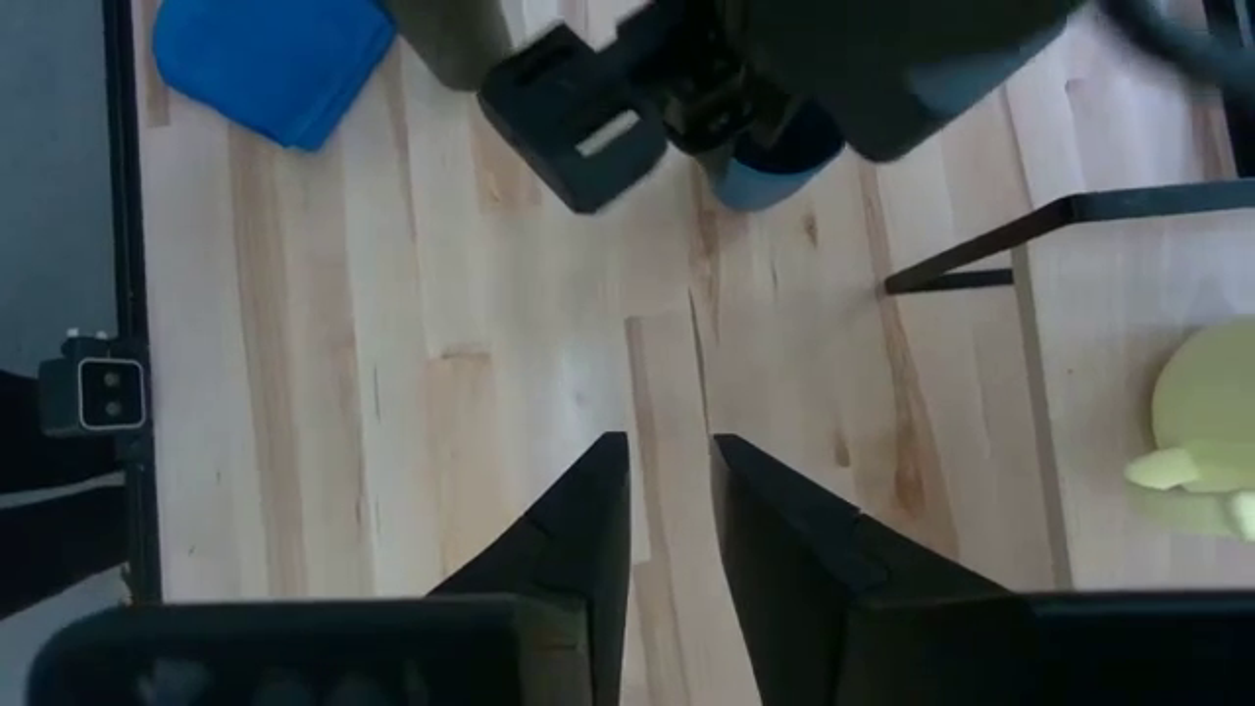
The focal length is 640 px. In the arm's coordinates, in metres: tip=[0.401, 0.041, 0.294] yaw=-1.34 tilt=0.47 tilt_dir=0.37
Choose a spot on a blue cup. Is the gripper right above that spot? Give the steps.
Blue cup: pixel (759, 175)
Going straight down, the gripper lands at: (673, 432)
Gap right in the image ≈ 0.043 m
Gap up in the image ≈ 0.131 m
Image right, in the arm's axes = (cos(yaw), sin(yaw)) = (cos(-1.34), sin(-1.34)) = (0.229, -0.973)
Image up, in the arm's axes = (-sin(yaw), cos(yaw)) = (0.973, 0.229)
Move = gap right × image right + gap up × image up = 0.043 × (0.229, -0.973) + 0.131 × (0.973, 0.229) = (0.137, -0.012) m
New position = tip + move = (0.401, 0.041) + (0.137, -0.012) = (0.538, 0.029) m
Distance to move = √(0.137² + (-0.012)²) = 0.138 m
Lined up (within 0.02 m)? 0.138 ≥ 0.02, so no
